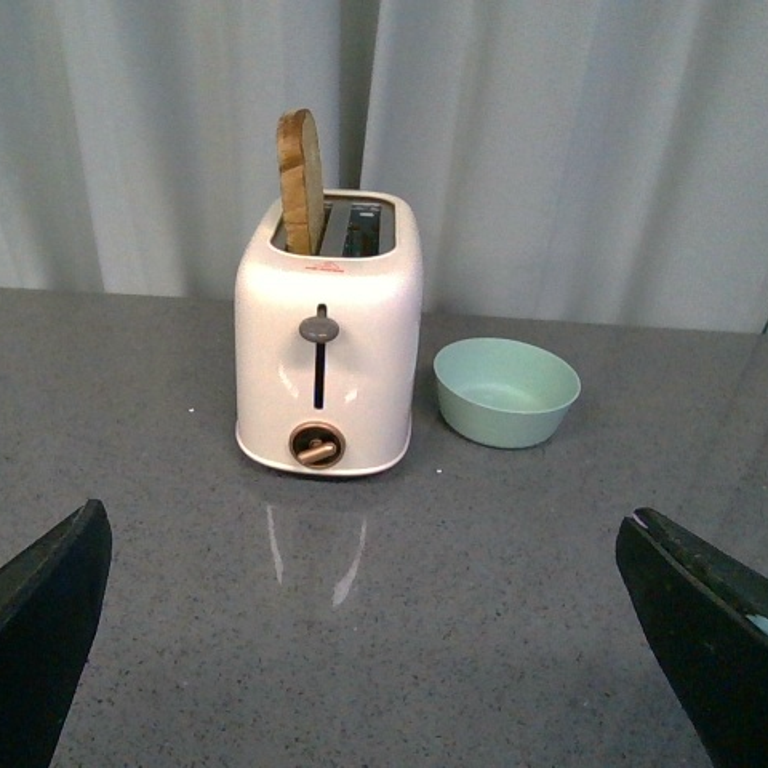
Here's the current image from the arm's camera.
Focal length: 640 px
forward reach from fingertips to the cream toaster - 27.7 centimetres
